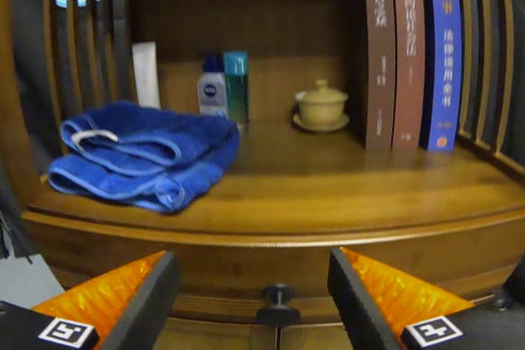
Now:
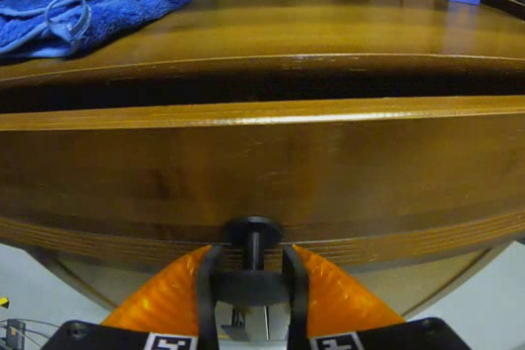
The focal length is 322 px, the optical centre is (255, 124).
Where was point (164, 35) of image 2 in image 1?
[225, 203]
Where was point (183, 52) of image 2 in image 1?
[243, 224]
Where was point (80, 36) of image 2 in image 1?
[175, 204]
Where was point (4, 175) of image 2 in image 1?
hidden
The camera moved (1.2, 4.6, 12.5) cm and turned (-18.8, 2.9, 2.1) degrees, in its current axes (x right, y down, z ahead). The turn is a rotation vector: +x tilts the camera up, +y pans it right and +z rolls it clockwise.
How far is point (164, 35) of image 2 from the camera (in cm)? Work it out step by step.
In image 1: (225, 203)
Lens distortion: too large to triangulate
Depth by eye ≈ 17.5 cm
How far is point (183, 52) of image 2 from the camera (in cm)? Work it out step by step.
In image 1: (243, 224)
Lens distortion: too large to triangulate
Depth by eye ≈ 14.6 cm
